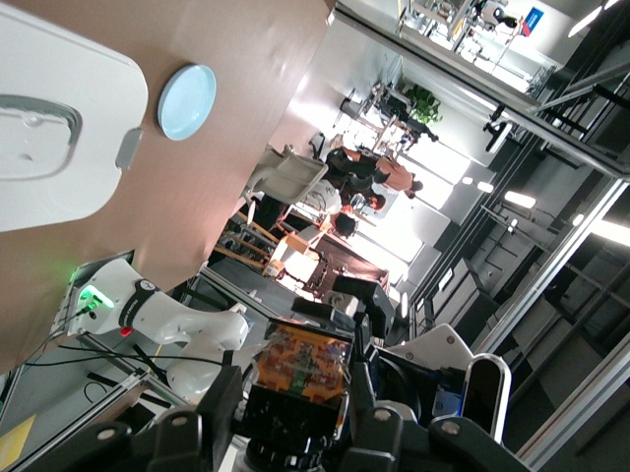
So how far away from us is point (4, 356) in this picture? 83.0 cm
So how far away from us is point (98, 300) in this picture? 94.4 cm
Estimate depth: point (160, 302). 99.0 cm
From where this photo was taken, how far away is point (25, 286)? 76.6 cm
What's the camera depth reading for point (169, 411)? 12.1 cm
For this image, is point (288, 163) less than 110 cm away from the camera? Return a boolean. false
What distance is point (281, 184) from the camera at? 240.5 cm
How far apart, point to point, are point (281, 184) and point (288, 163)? 13.8 cm
